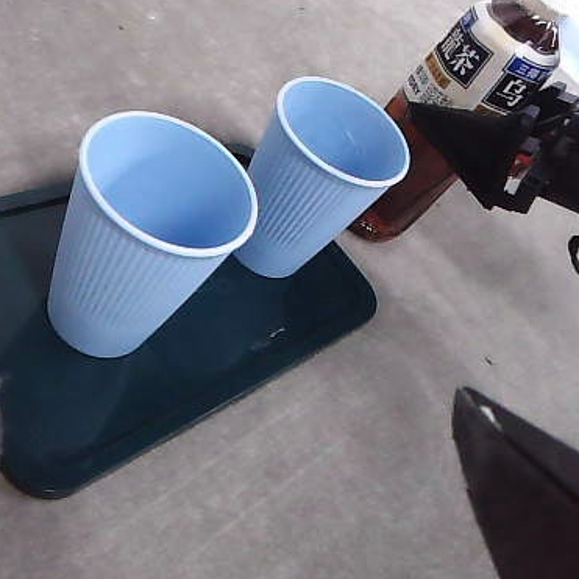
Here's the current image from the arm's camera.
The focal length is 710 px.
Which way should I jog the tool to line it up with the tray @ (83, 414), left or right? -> Left
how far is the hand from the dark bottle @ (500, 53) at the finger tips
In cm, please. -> 36.7 cm
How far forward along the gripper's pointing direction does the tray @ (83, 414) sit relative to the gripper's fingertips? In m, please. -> 0.191 m
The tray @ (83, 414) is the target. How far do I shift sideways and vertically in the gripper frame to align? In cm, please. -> Left 7.2 cm / down 12.9 cm
